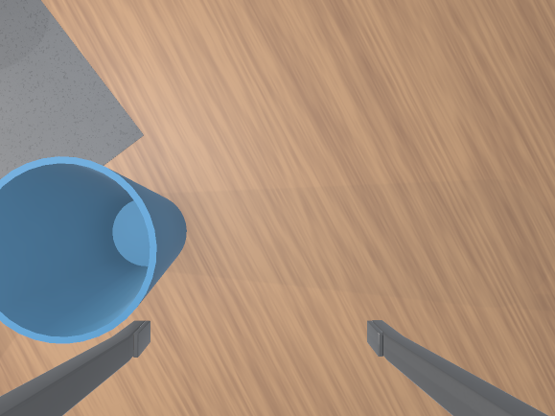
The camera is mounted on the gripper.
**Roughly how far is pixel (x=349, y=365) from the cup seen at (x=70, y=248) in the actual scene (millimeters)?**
212 millimeters

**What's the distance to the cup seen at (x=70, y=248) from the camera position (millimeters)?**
208 millimeters

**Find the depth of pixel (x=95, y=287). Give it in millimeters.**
203 millimeters

